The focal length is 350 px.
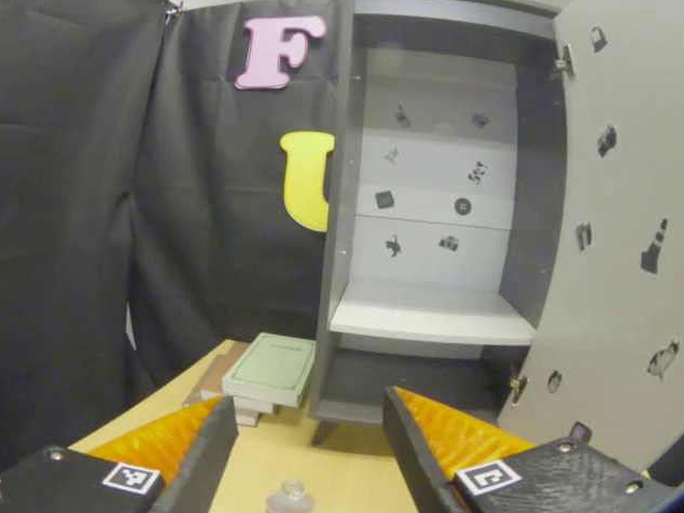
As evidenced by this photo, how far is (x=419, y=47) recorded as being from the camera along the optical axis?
616 millimetres

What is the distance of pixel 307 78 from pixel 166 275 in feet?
2.877

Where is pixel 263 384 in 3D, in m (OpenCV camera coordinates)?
(-0.160, 0.313, 0.677)

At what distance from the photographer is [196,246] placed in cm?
102.4

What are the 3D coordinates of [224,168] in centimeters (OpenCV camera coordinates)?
(-36.3, -30.7, 99.1)

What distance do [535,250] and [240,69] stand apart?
41.49 inches

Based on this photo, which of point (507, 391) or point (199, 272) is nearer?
point (507, 391)

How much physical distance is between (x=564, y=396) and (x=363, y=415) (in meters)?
0.357

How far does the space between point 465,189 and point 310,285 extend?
0.557 m

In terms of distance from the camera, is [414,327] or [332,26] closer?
[414,327]

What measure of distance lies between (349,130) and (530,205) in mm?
391

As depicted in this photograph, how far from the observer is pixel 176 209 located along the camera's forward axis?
1000 mm

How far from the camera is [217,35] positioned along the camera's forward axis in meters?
0.922

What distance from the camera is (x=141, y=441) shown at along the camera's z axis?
0.094 m

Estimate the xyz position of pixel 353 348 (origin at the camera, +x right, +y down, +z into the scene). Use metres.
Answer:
(0.033, 0.261, 0.831)

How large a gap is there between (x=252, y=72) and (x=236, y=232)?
0.607 meters

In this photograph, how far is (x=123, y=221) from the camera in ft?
3.162

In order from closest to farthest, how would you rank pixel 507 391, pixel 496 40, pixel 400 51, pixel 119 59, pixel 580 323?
pixel 580 323 → pixel 496 40 → pixel 507 391 → pixel 400 51 → pixel 119 59

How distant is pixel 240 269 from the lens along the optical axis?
103.9 cm

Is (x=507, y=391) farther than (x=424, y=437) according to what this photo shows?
Yes

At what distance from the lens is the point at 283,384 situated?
0.688m

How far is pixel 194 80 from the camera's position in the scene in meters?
0.956

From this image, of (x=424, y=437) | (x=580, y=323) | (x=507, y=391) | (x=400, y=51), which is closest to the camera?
(x=424, y=437)
